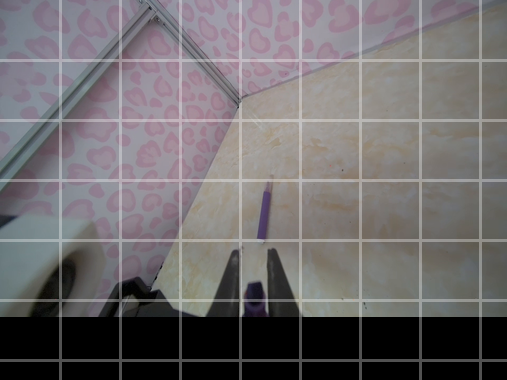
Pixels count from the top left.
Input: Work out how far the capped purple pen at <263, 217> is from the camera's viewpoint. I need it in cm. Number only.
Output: 35.9
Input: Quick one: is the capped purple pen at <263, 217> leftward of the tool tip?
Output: No
